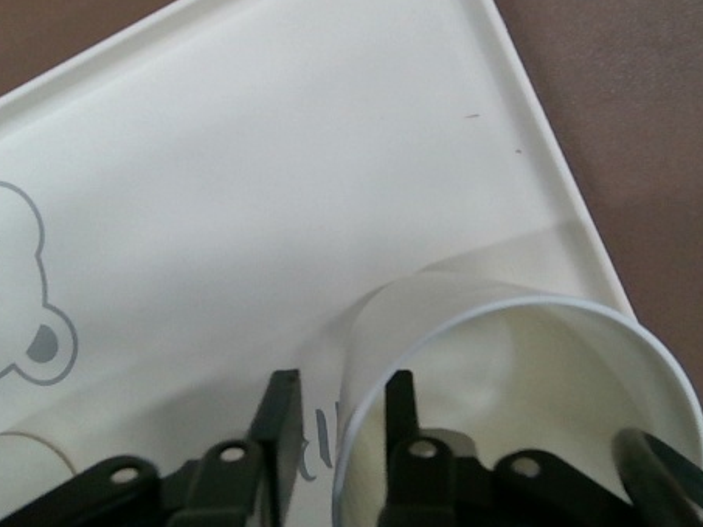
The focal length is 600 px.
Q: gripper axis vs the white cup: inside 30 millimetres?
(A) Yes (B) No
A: (B)
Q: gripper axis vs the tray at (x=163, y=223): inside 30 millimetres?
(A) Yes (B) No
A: (B)
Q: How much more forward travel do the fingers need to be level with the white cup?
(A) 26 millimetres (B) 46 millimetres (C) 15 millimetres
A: (A)
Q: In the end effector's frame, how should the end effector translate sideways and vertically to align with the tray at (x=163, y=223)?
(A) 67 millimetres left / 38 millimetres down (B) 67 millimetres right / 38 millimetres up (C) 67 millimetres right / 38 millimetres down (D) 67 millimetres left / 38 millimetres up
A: (D)
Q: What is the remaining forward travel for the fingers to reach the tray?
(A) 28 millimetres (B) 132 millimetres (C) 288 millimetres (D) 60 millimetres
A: (D)
